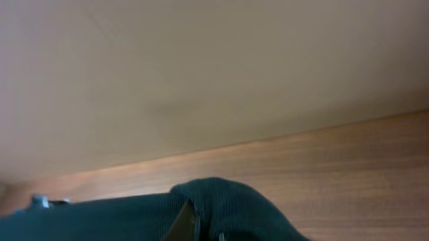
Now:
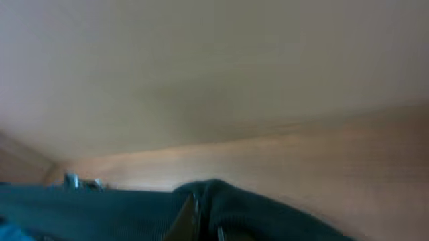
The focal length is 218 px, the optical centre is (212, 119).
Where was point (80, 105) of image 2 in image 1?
[48, 124]
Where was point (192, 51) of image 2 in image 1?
[163, 74]
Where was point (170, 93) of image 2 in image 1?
[143, 110]
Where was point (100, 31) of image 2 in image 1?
[76, 57]
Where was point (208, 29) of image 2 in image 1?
[177, 56]
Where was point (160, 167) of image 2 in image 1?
[133, 180]
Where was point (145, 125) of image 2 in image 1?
[117, 140]
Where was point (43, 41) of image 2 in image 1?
[13, 65]
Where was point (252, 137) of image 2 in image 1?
[218, 145]
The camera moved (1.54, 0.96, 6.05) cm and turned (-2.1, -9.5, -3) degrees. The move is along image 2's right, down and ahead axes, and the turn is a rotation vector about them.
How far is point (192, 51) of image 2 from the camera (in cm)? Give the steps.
Match in image 1: (163, 74)
Lens distortion: small
Without the rotation = (163, 74) rotated by (2.1, 9.5, 3) degrees = (202, 65)
Parallax in y = 65 - 51 = 14 px
Pixels from centre = 65 - 119 = -54 px
Depth = (focal length × move down - pixels from centre × move ahead) / parallax = (218 × 0.96 - (-54) × 6.05) / 14 = (209.28 - (-326.7)) / 14 = 535.98 / 14 = 38.3 cm
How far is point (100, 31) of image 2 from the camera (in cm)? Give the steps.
Match in image 1: (76, 57)
Lens distortion: small
Without the rotation = (76, 57) rotated by (2.1, 9.5, 3) degrees = (124, 48)
Parallax in x = 124 - 100 = 24 px
Pixels from centre = 124 - 212 = -88 px
Depth = (focal length × move right - pixels from centre × move ahead) / parallax = (218 × 1.54 - (-88) × 6.05) / 24 = (335.72 - (-532.4)) / 24 = 868.12 / 24 = 36.2 cm
